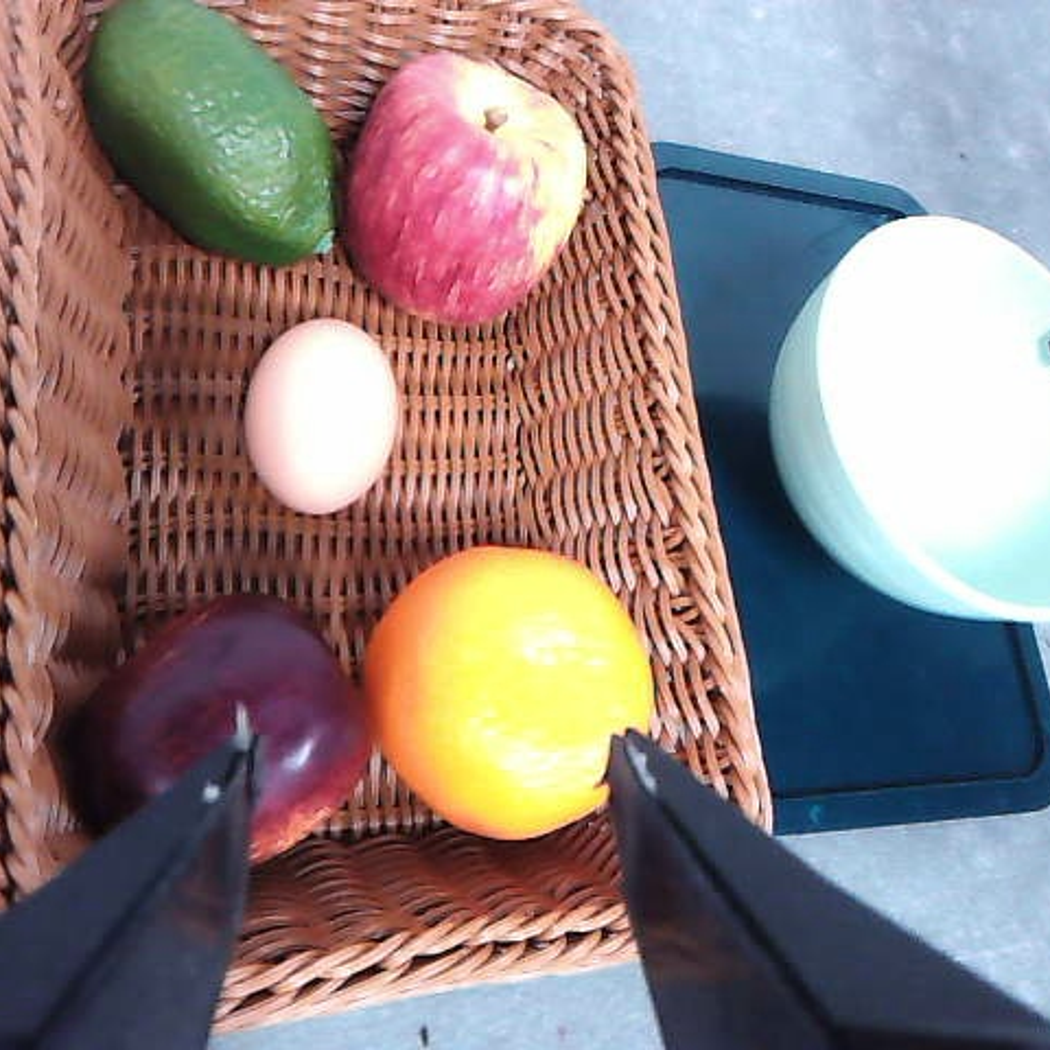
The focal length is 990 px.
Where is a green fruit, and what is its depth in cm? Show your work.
Pixel: (202, 121)
Edges: (150, 200), (278, 66)
Span in the image = √((278 − 150)² + (200 − 66)²) = 185 px
True span ≈ 5.4 cm
Depth = focal length × true span ÷ span in the image = 990 × 5.4 ÷ 185 = 28.9 cm
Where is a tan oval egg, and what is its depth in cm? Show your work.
Pixel: (322, 394)
Edges: (321, 320), (321, 512)
Span in the image = 512 − 320 = 192 px
True span ≈ 5.6 cm
Depth = focal length × true span ÷ span in the image = 990 × 5.6 ÷ 192 = 28.9 cm
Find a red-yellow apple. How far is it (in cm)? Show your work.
Pixel: (469, 169)
Edges: (403, 307), (516, 80)
Span in the image = √((516 − 403)² + (307 − 80)²) = 254 px
True span ≈ 7.5 cm
Depth = focal length × true span ÷ span in the image = 990 × 7.5 ÷ 254 = 29.2 cm
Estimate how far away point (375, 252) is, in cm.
30.3
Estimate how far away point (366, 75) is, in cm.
32.5
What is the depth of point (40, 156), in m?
0.249
